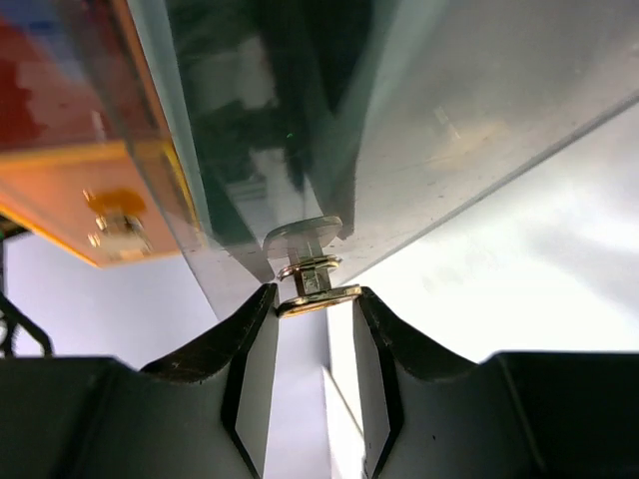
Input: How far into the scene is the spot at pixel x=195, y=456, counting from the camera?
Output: 3.2 cm
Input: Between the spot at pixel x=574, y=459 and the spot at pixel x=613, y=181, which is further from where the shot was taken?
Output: The spot at pixel x=613, y=181
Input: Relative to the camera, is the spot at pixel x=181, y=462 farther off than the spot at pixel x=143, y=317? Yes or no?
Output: No
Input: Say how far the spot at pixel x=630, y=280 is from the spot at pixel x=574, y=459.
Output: 16.0 cm
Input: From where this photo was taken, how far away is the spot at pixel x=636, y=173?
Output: 14.3 cm
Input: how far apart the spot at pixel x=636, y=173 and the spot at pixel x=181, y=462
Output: 17.6 cm
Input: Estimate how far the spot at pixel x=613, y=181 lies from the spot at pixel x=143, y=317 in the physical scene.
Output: 60.6 cm
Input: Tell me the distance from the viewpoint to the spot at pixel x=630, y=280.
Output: 15.1 cm
